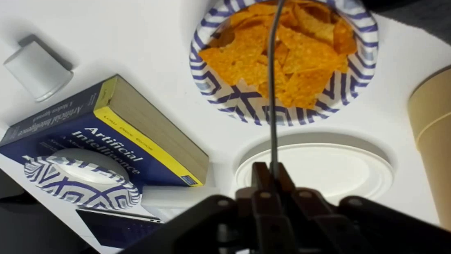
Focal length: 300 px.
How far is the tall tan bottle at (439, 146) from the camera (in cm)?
26.5
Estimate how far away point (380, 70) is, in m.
0.279
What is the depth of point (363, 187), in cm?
45.8
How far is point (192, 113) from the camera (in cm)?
36.8
